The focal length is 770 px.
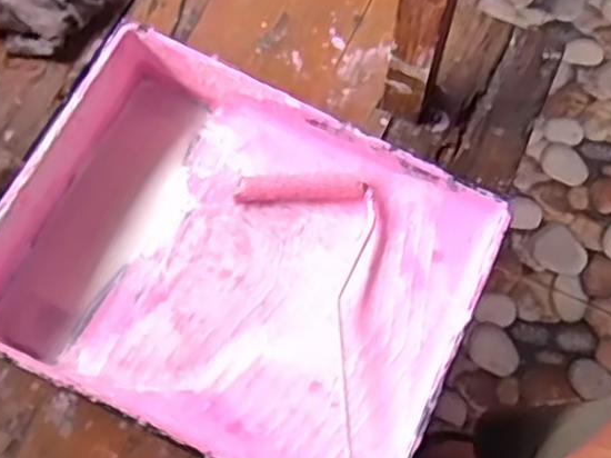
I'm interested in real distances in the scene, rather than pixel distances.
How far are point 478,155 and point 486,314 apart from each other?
0.777 m

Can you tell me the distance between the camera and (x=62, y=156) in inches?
24.28

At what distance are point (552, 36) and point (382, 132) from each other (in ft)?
3.745

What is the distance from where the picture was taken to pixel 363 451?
576 mm

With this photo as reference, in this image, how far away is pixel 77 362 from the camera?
1.978 feet

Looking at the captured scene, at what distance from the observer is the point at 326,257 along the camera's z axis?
0.628m

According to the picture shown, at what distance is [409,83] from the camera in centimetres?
64.6

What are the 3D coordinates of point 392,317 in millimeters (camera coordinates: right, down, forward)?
(70, 71, 614)

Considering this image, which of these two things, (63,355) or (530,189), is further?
(530,189)

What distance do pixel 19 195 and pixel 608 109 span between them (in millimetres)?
1310

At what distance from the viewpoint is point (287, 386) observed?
593 mm

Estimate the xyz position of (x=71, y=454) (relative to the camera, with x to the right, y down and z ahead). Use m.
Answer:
(-0.179, 0.173, 0.600)

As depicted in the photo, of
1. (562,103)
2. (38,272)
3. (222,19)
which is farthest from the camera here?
(562,103)

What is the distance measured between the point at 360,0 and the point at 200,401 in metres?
0.412

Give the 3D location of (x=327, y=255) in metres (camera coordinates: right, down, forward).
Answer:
(0.018, 0.021, 0.629)

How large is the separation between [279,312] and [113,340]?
0.430 ft

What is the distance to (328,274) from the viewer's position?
0.622 metres

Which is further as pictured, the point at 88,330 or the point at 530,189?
the point at 530,189

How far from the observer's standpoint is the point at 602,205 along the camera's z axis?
149.3cm

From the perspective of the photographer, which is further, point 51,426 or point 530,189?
point 530,189

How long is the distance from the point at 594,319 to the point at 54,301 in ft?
3.538

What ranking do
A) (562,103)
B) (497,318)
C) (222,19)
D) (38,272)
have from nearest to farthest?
(38,272)
(222,19)
(497,318)
(562,103)

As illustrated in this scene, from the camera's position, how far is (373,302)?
0.618 m
